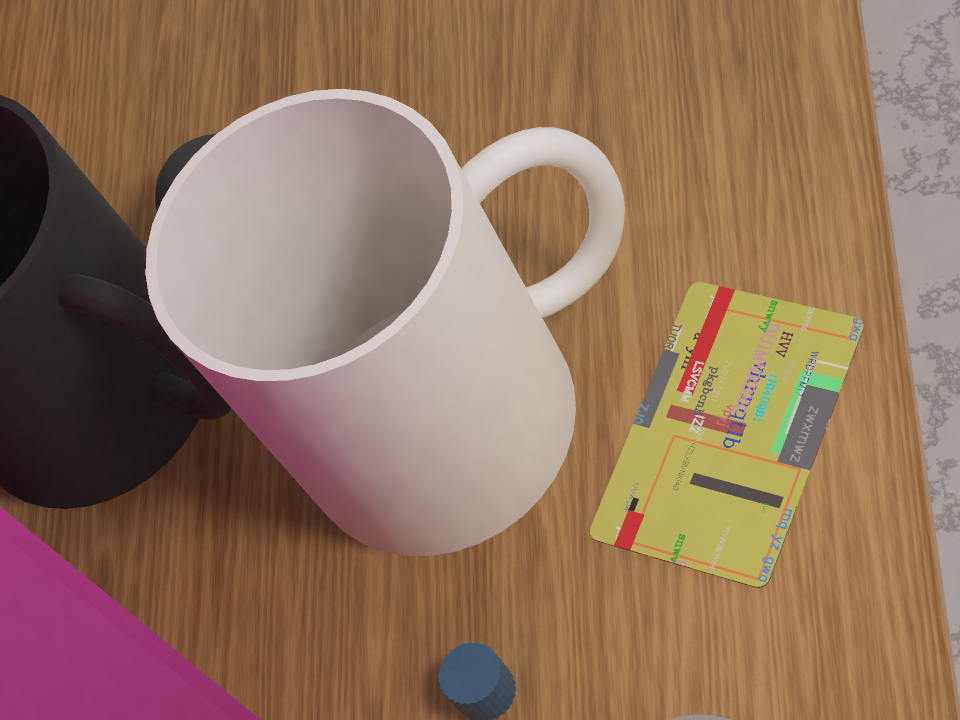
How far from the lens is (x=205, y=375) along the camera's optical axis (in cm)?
51.2

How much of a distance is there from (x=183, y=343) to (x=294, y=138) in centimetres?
7.1

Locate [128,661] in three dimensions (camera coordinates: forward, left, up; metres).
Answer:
(0.414, 0.072, -0.062)

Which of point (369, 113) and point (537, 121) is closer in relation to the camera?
point (369, 113)

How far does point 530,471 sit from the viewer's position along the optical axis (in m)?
0.572

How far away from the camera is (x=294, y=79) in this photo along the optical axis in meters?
0.685

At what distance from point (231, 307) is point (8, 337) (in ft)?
0.200

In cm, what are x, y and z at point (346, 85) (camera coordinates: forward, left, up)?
(67.7, 4.5, 9.2)

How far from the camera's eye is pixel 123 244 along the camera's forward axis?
0.588m

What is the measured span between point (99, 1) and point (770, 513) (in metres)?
0.323

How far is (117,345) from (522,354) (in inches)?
4.81

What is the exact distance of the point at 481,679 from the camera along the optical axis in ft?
1.794

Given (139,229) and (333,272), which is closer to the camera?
(333,272)

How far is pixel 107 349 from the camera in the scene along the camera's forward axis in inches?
22.88

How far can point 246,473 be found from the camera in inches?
24.31

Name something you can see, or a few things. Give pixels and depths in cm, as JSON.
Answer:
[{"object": "card", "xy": [728, 433], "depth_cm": 57.6}]

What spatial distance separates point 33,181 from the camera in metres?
0.614

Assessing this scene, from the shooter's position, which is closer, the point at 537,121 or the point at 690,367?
the point at 690,367
